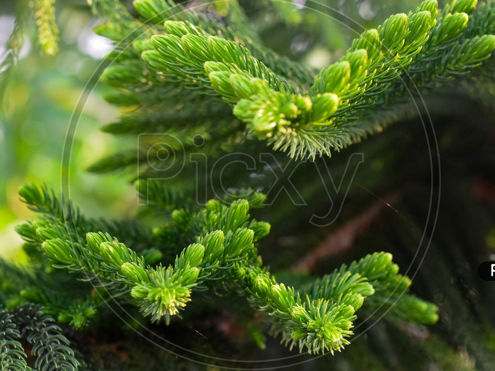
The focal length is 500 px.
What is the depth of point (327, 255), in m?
0.449
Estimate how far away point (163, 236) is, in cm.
31.3
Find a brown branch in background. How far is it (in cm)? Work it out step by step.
Pixel: (345, 234)
Edge pixels: (292, 271), (398, 193)
Size in the image = √((398 - 292)² + (271 - 193)²) = 132 px
True size ≈ 12.3 cm
Distance from the camera = focal length × true size / size in the image = 500 × 12.3 / 132 = 46.6 cm
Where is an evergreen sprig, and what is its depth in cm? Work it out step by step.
Pixel: (236, 273)
Edge pixels: (44, 242), (437, 316)
Size in the image = √((437 - 44)² + (316 - 242)²) = 400 px
True size ≈ 21.4 cm
Distance from the camera = focal length × true size / size in the image = 500 × 21.4 / 400 = 26.8 cm
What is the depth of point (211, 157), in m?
0.386
